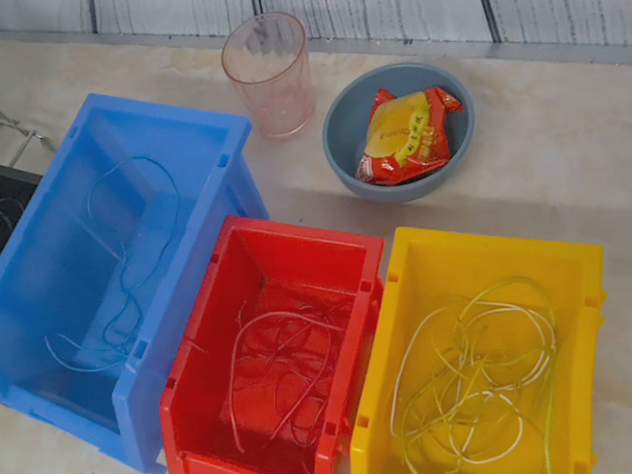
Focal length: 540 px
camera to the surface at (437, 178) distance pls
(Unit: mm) I'd say 417 millimetres.
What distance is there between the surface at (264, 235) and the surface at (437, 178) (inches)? About 5.3 inches, straight-line.
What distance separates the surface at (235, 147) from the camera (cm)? Its depth is about 37.8 centimetres.
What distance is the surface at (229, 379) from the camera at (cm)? Depth: 41.0 centimetres.
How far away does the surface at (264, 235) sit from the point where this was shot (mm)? 395 millimetres or so.
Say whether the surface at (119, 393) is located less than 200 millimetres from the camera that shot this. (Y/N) N
